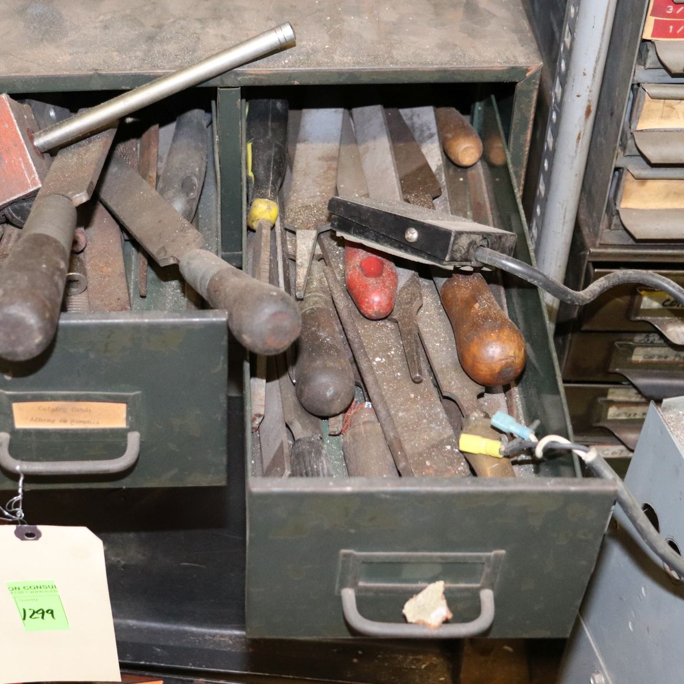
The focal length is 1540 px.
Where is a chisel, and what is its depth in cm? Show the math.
Position in the image: (394, 386)
Edges: (319, 240), (442, 474)
Apparent size = sqrt((442 - 319)^2 + (474 - 240)^2) = 264 px
Real size: about 14.7 cm
Depth = focal length * real size / apparent size = 1540 * 14.7 / 264 = 85.8 cm
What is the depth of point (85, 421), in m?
0.80
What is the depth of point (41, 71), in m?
0.88
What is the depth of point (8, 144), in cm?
86.0
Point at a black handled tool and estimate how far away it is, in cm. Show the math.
Position in the image: (42, 255)
Edges: (2, 356), (99, 132)
Apparent size = sqrt((99 - 2)^2 + (356 - 132)^2) = 244 px
Real size: about 11.7 cm
Depth = focal length * real size / apparent size = 1540 * 11.7 / 244 = 73.8 cm
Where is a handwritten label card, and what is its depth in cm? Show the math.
Position in the image: (68, 415)
Edges: (13, 415), (125, 415)
Apparent size = 125 - 13 = 112 px
Real size: about 5.8 cm
Depth = focal length * real size / apparent size = 1540 * 5.8 / 112 = 79.8 cm
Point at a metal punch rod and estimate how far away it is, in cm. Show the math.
Position in the image: (165, 87)
Edges: (33, 144), (293, 32)
Apparent size = sqrt((293 - 33)^2 + (144 - 32)^2) = 283 px
Real size: about 15.9 cm
Depth = focal length * real size / apparent size = 1540 * 15.9 / 283 = 86.5 cm
